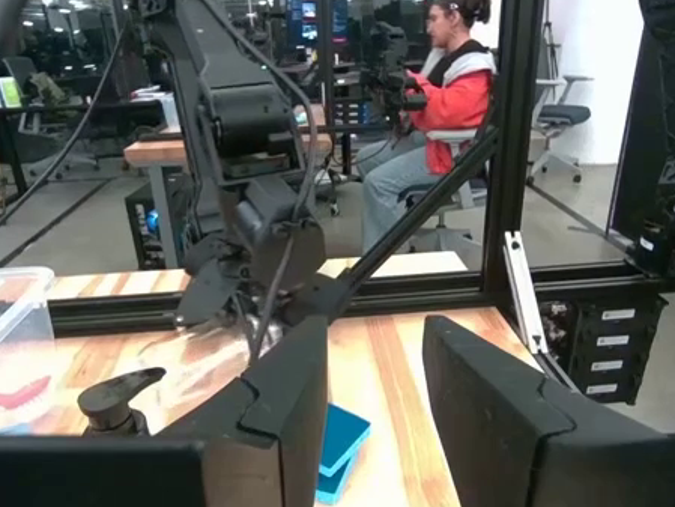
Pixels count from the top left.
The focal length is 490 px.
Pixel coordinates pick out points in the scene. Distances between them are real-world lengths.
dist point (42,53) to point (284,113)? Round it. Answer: 188 inches
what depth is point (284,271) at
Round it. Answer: 16 inches
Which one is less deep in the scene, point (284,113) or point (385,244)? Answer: point (284,113)
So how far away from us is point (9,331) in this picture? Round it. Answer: 15 inches
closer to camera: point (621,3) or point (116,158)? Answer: point (621,3)
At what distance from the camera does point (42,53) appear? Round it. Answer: 164 inches
